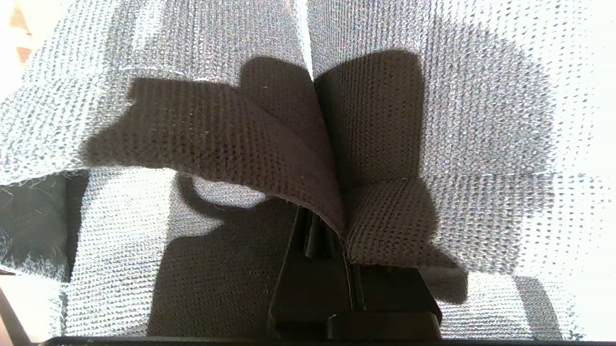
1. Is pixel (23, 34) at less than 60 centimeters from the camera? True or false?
true
